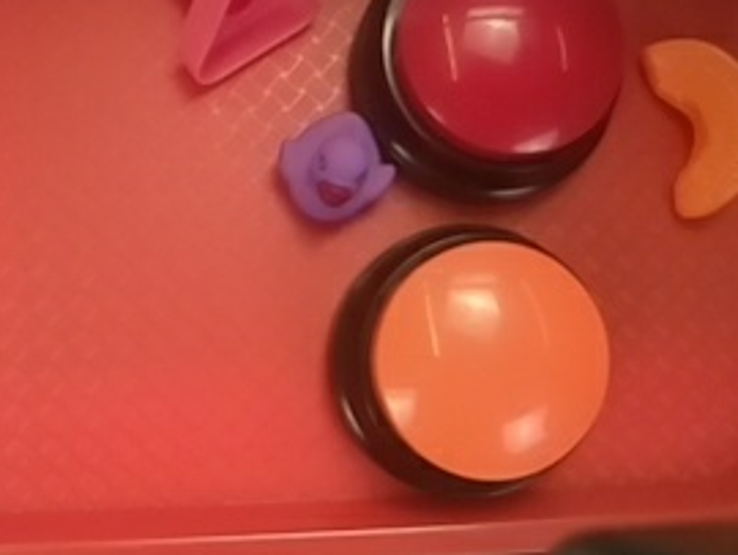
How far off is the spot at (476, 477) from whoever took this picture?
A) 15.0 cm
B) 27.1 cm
B

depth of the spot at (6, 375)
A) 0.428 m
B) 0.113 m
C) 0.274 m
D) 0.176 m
C

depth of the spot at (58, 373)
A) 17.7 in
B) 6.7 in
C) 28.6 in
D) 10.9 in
D

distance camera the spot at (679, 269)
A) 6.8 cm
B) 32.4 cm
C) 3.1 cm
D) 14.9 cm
B

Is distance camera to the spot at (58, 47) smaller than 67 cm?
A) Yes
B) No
A

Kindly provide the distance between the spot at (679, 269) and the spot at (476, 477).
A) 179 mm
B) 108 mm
B

